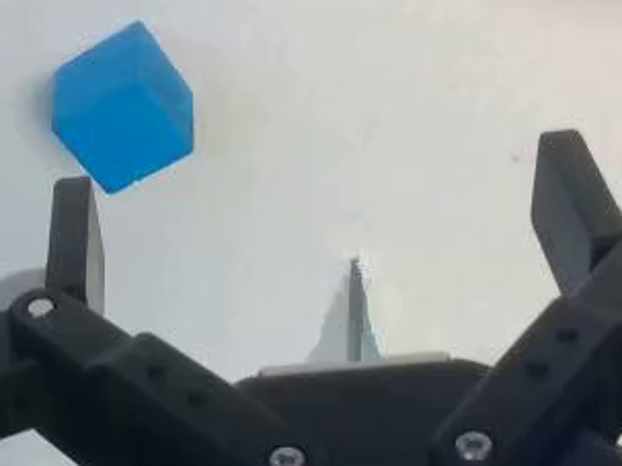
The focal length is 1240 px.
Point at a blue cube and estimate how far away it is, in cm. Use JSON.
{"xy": [122, 113], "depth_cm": 57.1}
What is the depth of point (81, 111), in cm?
57.2
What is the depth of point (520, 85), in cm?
61.8
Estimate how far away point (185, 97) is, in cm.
61.0
